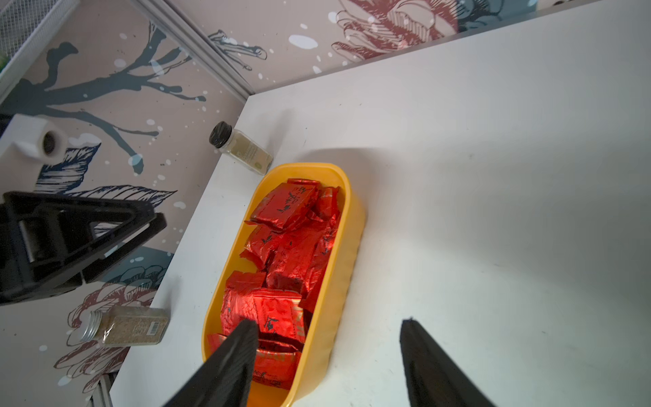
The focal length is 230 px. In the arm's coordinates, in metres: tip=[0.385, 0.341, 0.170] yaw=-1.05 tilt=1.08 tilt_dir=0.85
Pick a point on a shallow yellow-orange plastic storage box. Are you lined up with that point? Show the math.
Shallow yellow-orange plastic storage box: pixel (333, 278)
Going straight down, the gripper lands at: (417, 338)
Offset right in the picture ≈ -0.056 m
Offset up in the picture ≈ 0.046 m
Picture right, in the arm's axes = (cos(yaw), sin(yaw)) = (cos(-1.05), sin(-1.05)) = (0.498, -0.867)
Picture up, in the arm's axes = (-sin(yaw), cos(yaw)) = (0.867, 0.498)
Move = offset right × picture right + offset up × picture up = -0.056 × (0.498, -0.867) + 0.046 × (0.867, 0.498) = (0.012, 0.071) m
Target = tip + move = (0.385, 0.341) + (0.012, 0.071) = (0.397, 0.412) m
Length of the move = √(0.012² + 0.071²) = 0.072 m
Lined up (within 0.02 m)? 0.072 ≥ 0.02, so no
